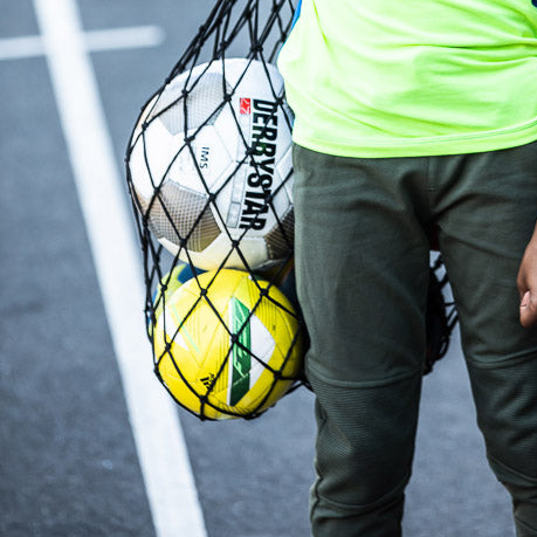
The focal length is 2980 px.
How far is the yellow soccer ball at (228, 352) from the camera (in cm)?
502.3
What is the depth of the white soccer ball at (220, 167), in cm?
507.8
